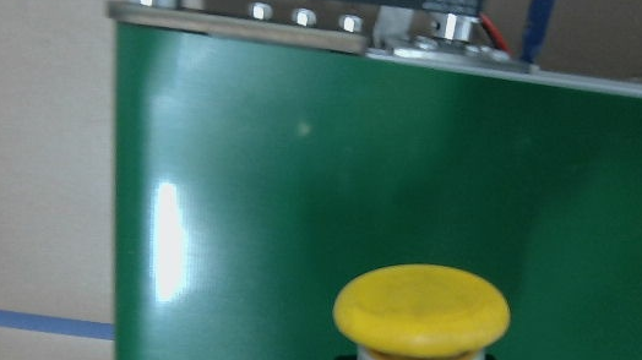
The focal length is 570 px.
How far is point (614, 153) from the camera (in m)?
0.19
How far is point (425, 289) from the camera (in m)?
0.15
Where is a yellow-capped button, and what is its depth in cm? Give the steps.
Position in the image: (404, 310)
Edges: (333, 311), (509, 311)
Size in the image = 509 - 333 = 176 px
Actual size: about 4.6 cm
Depth = focal length * actual size / size in the image = 570 * 4.6 / 176 = 14.9 cm
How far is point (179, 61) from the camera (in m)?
0.17
